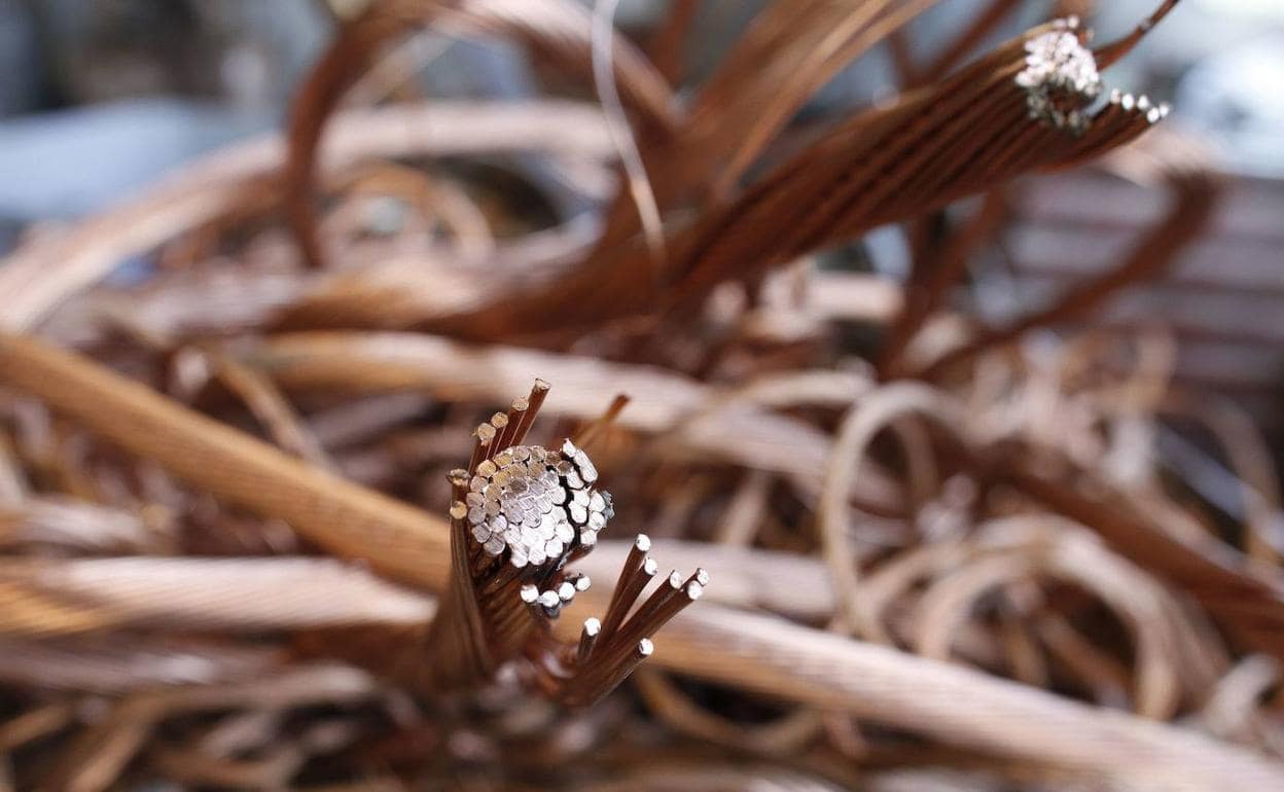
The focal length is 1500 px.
Relative to the point at (470, 525), the point at (1065, 118) is further back by 46 millimetres.
Along the camera's viewing axis, the bundle of wire strands at pixel (534, 570) is 239 millimetres out.
The distance from the camera to the point at (854, 175) comes out to 322 millimetres.
